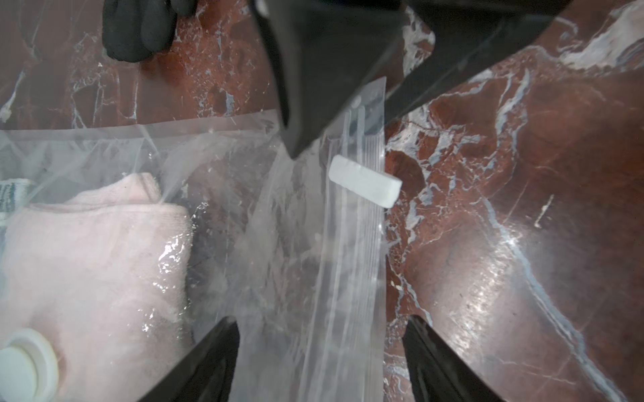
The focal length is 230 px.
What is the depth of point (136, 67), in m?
0.211
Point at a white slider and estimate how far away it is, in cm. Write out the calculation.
Pixel: (364, 186)
Edge pixels: (331, 163), (398, 197)
Size in pixels = √((398 − 331)² + (197 − 163)²) = 75 px
True size ≈ 4.8 cm
Distance = focal length × true size ÷ size in pixels = 230 × 4.8 ÷ 75 = 14.7 cm
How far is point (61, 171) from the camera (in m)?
0.233
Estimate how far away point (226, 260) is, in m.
0.173
